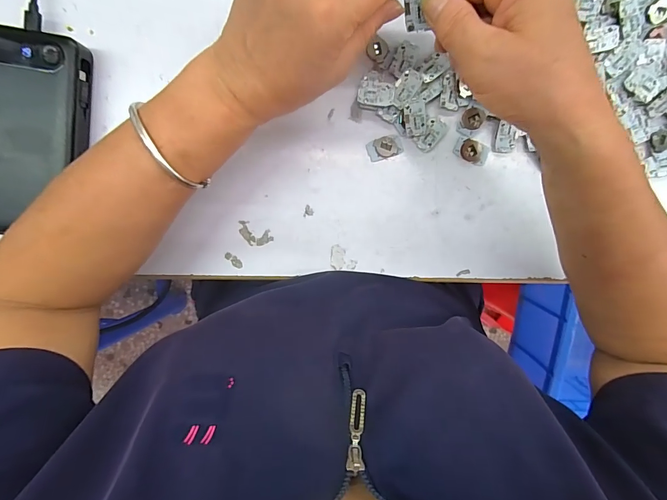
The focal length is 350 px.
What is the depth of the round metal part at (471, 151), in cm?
31.2
